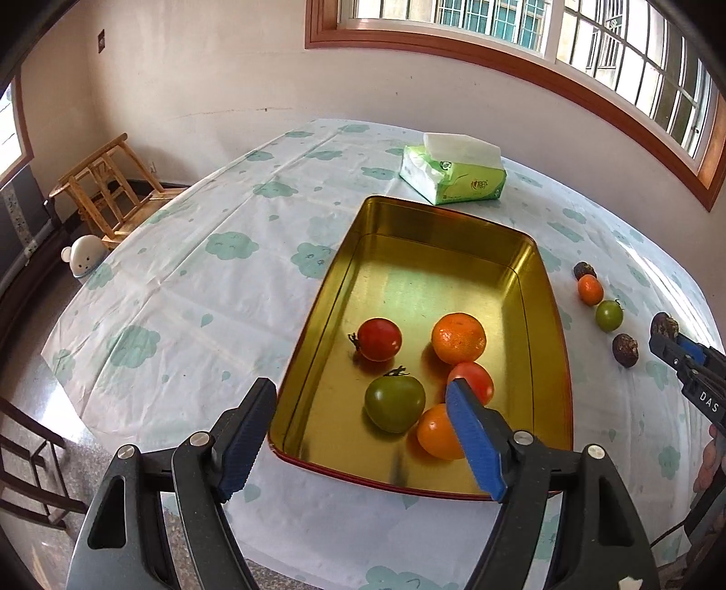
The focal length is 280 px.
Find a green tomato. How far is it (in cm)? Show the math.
Pixel: (394, 398)
Endpoints: (377, 426), (411, 376)
Apparent span = √((411 − 377)² + (426 − 376)²) = 60 px
Real span ≈ 3.6 cm
Distance from the camera = focal length × real span / apparent span = 280 × 3.6 / 60 = 16.8 cm
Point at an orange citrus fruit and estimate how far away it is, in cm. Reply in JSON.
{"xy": [591, 292], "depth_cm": 23.8}
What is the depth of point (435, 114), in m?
0.674
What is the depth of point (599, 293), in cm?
23.4
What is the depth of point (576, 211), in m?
0.407
